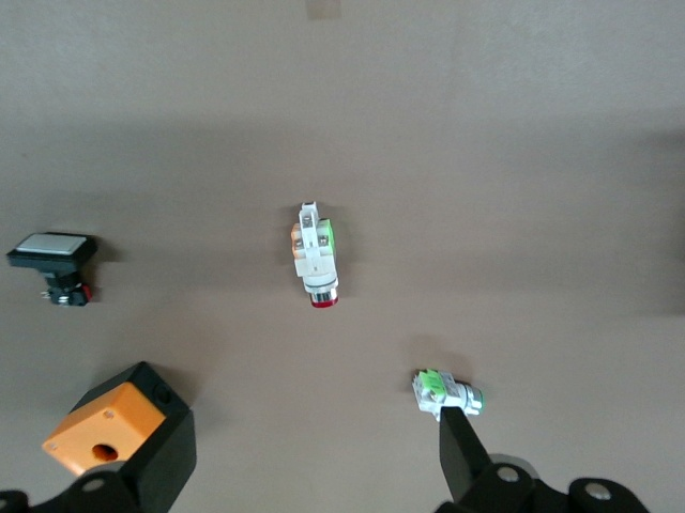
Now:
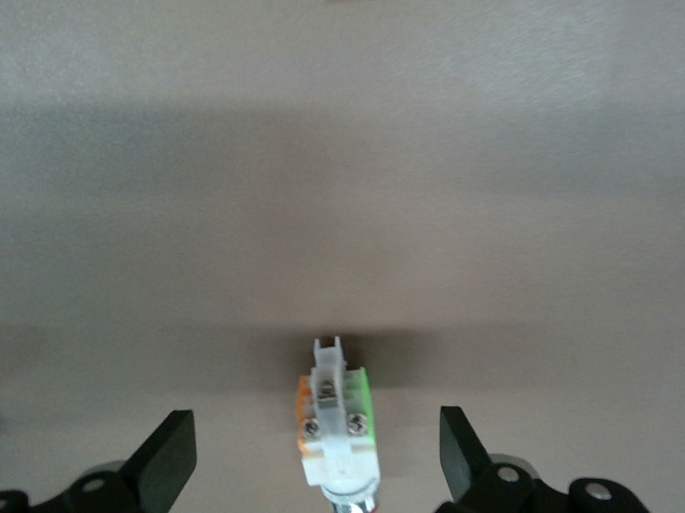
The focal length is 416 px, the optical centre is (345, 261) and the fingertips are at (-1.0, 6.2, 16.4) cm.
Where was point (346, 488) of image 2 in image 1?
[317, 282]
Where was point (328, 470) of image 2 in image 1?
[307, 266]
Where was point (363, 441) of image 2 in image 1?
[326, 250]
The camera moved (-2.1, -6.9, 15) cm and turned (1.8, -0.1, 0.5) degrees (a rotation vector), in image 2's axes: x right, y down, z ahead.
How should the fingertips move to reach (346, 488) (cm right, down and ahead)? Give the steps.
In image 1: (317, 282)
Lens distortion: small
Without the rotation = (317, 282) rotated by (-1.8, 0.1, -0.5) degrees = (318, 295)
Disparity in y = 295 - 488 = -193 px
Pixels from centre = 295 - 261 = 34 px
Depth = (focal length × move down - pixels from centre × move ahead) / disparity = (416 × (-6.9) - 34 × 15) / (-193) = (-2870.4 - 510) / (-193) = -3380.4 / (-193) = 17.5 cm
Right of the camera ≈ 0.0 cm
Down from the camera ≈ 9.7 cm
From the fingertips = (right, down, depth) - fingertips = (0.0, 9.7, 17.5) - (-1.0, 6.2, 16.4) = (1.0, 3.5, 1.1) cm
If I closed now, would that point be between the fingertips? no
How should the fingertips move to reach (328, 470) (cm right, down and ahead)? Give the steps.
In image 1: (307, 266)
Lens distortion: small
Without the rotation = (307, 266) rotated by (-1.8, 0.1, -0.5) degrees = (308, 279)
Disparity in y = 279 - 470 = -191 px
Pixels from centre = 279 - 261 = 18 px
Depth = (focal length × move down - pixels from centre × move ahead) / disparity = (416 × (-6.9) - 18 × 15) / (-191) = (-2870.4 - 270) / (-191) = -3140.4 / (-191) = 16.4 cm
Right of the camera = (x - centre x) × depth / focal length = (328 - 345) × 16.4 / 416 = -0.7 cm
Down from the camera = (y - centre y) × depth / focal length = (470 - 261) × 16.4 / 416 = 8.2 cm
From the fingertips = (right, down, depth) - fingertips = (-0.7, 8.2, 16.4) - (-1.0, 6.2, 16.4) = (0.3, 2.0, 0.0) cm
If I closed now, would that point be between the fingertips? no
